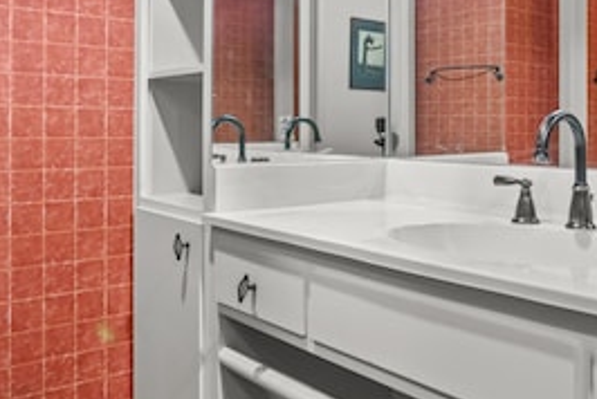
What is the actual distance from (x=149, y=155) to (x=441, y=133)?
2.54ft

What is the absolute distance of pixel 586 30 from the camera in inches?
53.1

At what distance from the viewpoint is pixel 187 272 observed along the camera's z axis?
1591mm

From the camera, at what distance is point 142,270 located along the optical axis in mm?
1800

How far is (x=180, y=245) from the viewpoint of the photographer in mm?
1606

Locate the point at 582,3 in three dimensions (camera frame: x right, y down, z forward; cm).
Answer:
(59, -41, 136)

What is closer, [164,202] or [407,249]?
[407,249]

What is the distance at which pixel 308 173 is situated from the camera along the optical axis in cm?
166

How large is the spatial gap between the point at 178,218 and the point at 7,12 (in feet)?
2.09

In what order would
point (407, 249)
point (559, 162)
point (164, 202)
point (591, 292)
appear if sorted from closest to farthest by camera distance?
point (591, 292) < point (407, 249) < point (559, 162) < point (164, 202)

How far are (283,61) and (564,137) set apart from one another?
72 centimetres

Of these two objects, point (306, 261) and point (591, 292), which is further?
point (306, 261)

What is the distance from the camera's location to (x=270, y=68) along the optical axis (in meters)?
1.72

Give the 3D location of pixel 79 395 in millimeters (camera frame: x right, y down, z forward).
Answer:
(-562, 495, 1799)

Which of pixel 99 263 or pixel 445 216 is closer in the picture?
pixel 445 216

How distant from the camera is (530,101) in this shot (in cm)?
146

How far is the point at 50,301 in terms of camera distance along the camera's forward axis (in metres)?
1.73

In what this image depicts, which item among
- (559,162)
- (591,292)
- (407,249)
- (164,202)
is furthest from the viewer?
(164,202)

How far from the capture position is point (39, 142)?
1.66 m

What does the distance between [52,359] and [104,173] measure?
480 millimetres

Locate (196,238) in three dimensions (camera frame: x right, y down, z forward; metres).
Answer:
(-0.23, 0.08, 1.56)

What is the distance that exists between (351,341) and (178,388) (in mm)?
670

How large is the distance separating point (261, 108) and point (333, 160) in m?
0.23
